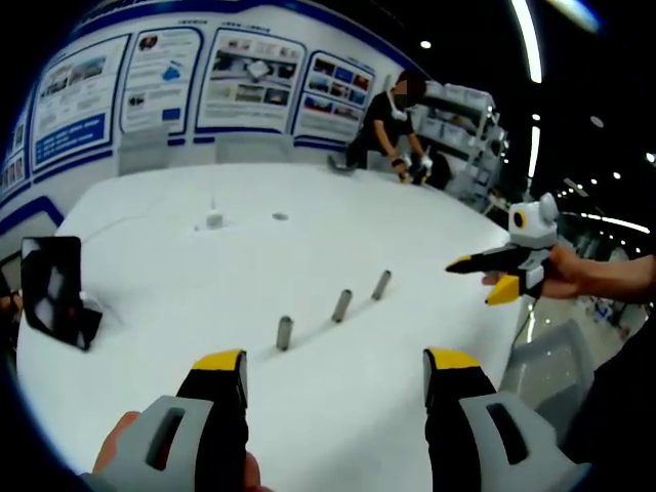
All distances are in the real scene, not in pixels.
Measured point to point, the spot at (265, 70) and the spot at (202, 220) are 1924 millimetres apart.
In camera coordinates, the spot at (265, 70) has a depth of 1433 millimetres.
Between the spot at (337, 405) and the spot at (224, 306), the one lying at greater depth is the spot at (224, 306).
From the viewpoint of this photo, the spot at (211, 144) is 1612 millimetres away.
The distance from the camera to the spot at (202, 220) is 432 millimetres.
